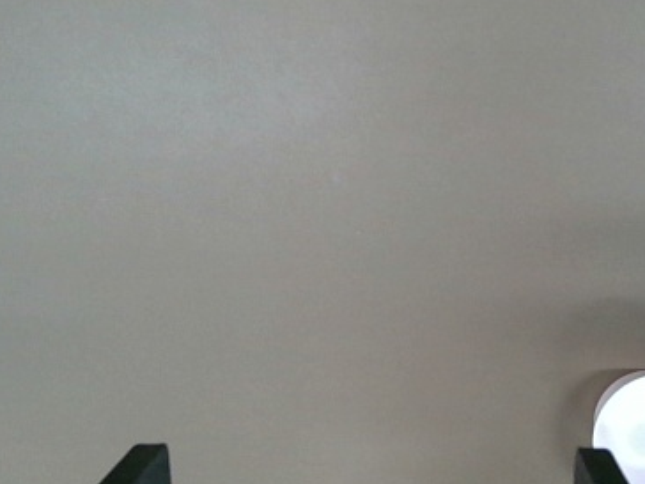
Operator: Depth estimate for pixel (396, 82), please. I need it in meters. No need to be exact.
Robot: I'd say 0.60 m.
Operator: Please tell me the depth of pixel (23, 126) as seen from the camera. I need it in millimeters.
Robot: Its depth is about 661 mm.
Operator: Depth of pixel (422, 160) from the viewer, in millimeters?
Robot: It's 608 mm away.
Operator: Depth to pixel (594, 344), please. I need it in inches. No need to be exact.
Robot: Roughly 24 in.
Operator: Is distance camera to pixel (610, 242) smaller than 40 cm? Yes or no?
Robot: no
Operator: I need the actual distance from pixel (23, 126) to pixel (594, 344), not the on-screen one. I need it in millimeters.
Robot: Around 558 mm.
